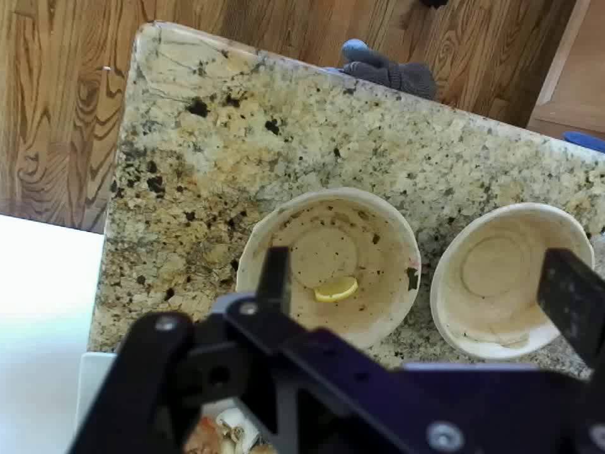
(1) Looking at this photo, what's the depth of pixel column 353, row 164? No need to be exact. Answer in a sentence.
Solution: Pixel column 353, row 164 has a depth from the camera of 21 inches.
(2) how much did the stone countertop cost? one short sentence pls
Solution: Can't tell the countertop's price from a photo.
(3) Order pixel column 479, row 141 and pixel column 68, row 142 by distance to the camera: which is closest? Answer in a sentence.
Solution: Comparing pixel column 479, row 141 and pixel column 68, row 142, the smaller distance from the camera belongs to pixel column 479, row 141.
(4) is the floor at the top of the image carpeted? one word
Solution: No
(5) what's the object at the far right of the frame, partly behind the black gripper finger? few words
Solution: an off-white bowl
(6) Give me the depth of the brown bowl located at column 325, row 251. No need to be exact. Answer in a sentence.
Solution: Measured from the camera, the brown bowl located at column 325, row 251 is 22 inches away.
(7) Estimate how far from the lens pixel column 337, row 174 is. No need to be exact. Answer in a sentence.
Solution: Relative to the camera, pixel column 337, row 174 sits at a depth of 21 inches.
